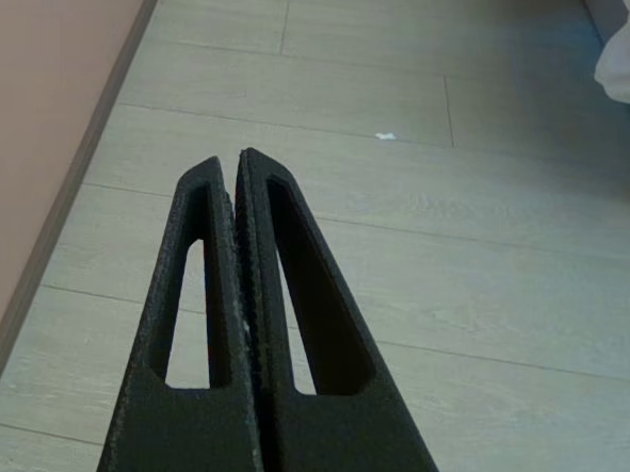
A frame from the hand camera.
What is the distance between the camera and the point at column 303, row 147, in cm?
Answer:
115.8 centimeters
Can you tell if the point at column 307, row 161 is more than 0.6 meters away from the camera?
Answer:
yes
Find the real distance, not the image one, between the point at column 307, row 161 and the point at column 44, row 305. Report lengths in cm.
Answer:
47.4 centimeters
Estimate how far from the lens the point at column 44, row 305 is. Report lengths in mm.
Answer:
878 millimeters
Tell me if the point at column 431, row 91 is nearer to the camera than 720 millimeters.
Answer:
no
